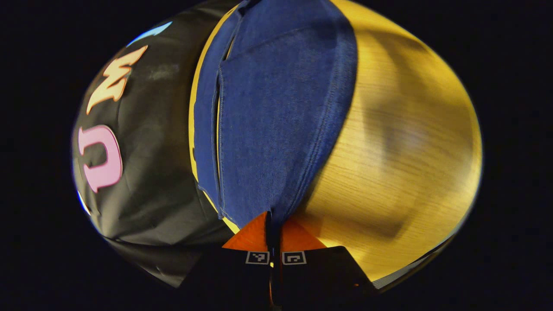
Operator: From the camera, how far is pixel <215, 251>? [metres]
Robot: About 0.057 meters.
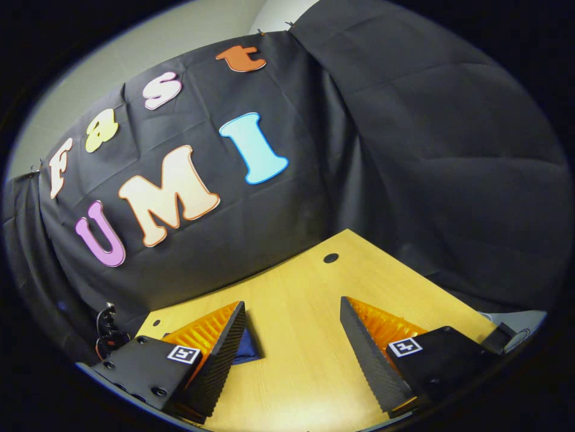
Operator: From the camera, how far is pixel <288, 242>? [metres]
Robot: About 0.757 meters.
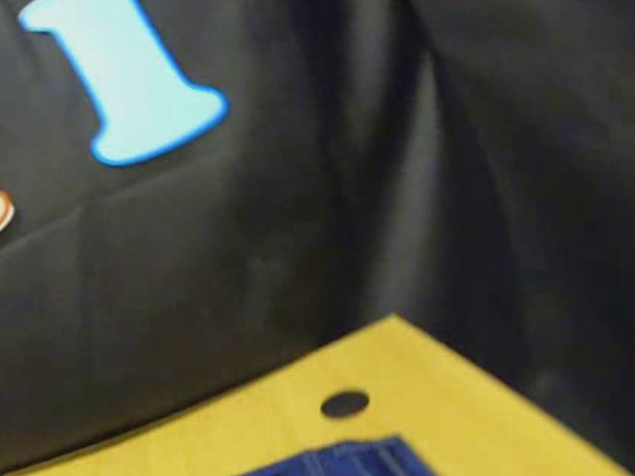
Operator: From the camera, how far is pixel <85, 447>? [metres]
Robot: About 0.558 meters.
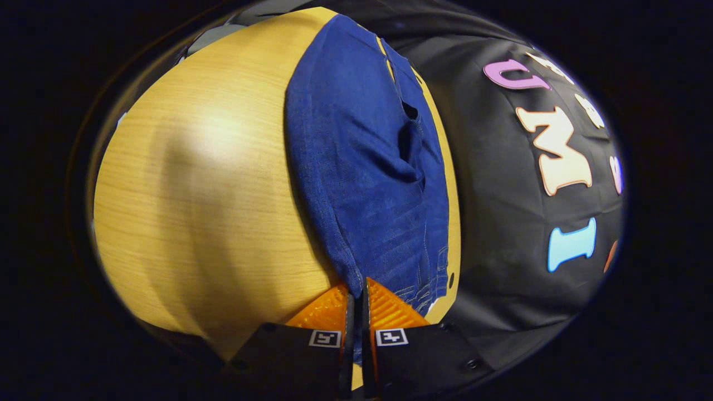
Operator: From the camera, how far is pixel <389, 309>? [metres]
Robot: About 0.087 meters.
